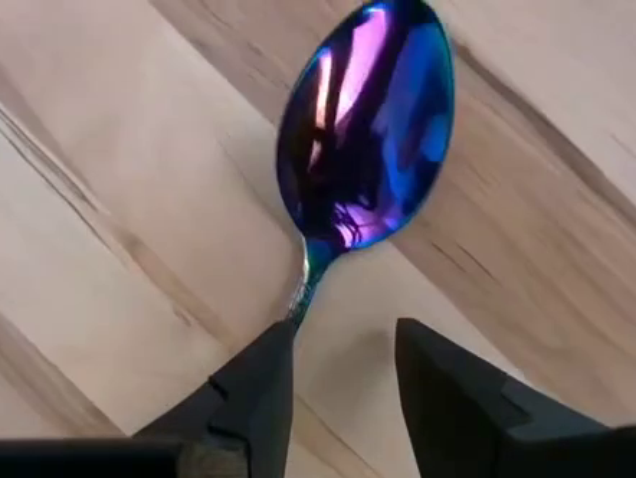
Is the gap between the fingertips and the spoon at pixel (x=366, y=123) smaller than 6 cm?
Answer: Yes
